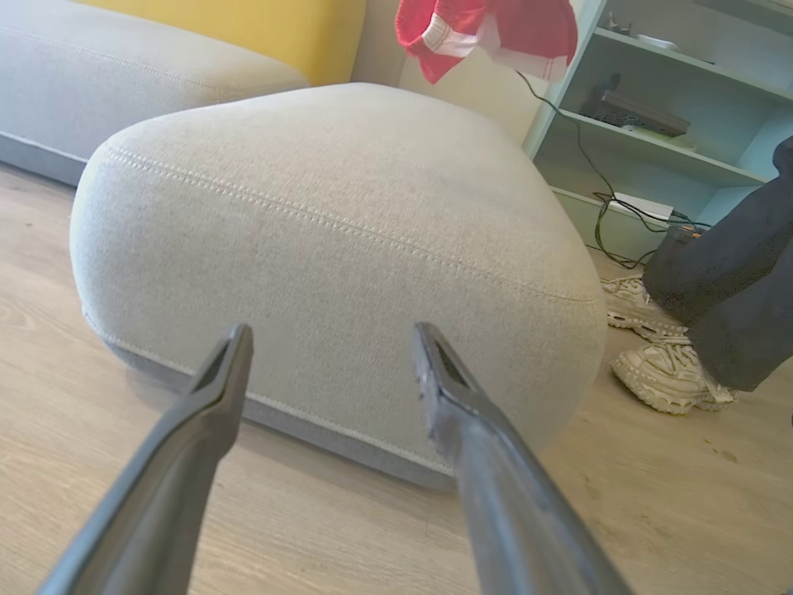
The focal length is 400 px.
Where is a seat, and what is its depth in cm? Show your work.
Pixel: (332, 207)
Opposite edges: (90, 157), (600, 362)
Span in the image = √((600 − 90)² + (362 − 157)²) = 550 px
True span ≈ 52.8 cm
Distance from the camera = focal length × true span ÷ span in the image = 400 × 52.8 ÷ 550 = 38.4 cm
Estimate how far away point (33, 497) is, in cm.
42.2
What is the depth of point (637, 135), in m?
1.354
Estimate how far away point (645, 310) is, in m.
1.029
